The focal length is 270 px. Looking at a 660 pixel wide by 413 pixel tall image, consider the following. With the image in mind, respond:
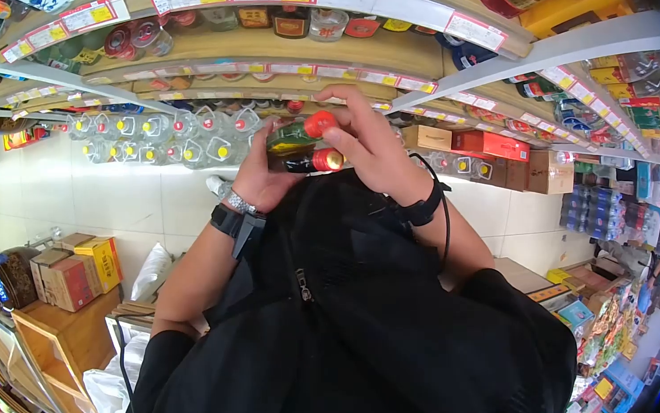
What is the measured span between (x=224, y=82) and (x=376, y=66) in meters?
0.468

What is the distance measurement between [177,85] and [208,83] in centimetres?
9.9

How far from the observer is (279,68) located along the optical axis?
501 millimetres

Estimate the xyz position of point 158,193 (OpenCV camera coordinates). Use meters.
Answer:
(-0.973, -0.071, 1.337)

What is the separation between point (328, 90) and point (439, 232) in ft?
0.733

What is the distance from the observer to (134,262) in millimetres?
1370

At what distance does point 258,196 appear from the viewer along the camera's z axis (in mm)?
387

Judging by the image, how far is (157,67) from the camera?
0.441 m

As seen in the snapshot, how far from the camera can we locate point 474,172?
4.742 feet

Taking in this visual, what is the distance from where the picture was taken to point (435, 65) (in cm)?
52.6

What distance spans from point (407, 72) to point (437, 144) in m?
0.722

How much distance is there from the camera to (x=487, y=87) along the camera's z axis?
21.75 inches

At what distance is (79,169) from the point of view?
3.998ft

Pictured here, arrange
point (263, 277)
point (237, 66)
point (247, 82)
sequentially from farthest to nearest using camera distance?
point (247, 82)
point (237, 66)
point (263, 277)

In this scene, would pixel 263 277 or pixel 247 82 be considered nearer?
pixel 263 277

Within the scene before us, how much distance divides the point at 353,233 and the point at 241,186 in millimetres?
173

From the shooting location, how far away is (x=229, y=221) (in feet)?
1.211

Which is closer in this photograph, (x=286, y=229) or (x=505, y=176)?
(x=286, y=229)

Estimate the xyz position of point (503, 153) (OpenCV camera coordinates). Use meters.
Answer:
(0.788, -0.222, 1.024)

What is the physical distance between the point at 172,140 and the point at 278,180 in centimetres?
104.9

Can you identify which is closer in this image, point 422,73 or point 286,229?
point 286,229

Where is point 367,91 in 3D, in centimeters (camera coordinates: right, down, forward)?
(12.6, -35.5, 79.6)

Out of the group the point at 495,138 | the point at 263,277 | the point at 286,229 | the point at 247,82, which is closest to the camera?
the point at 263,277
